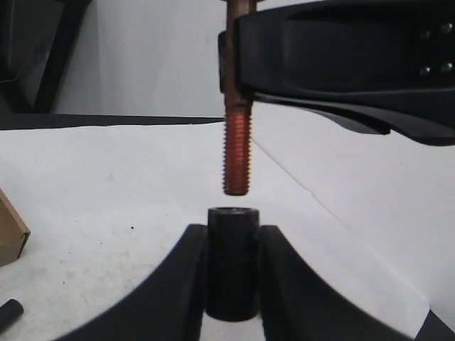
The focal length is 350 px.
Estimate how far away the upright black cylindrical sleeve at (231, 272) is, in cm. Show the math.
True size ~ 3.3 cm
Opposite edges: (231, 321), (232, 207)
Size in pixels = sqrt((232 - 231)**2 + (321 - 207)**2) = 114 px
Distance = focal length * true size / size in pixels = 350 * 3.3 / 114 = 10.1 cm
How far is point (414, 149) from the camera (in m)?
0.688
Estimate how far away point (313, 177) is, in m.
0.823
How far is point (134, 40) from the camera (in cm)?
115.0
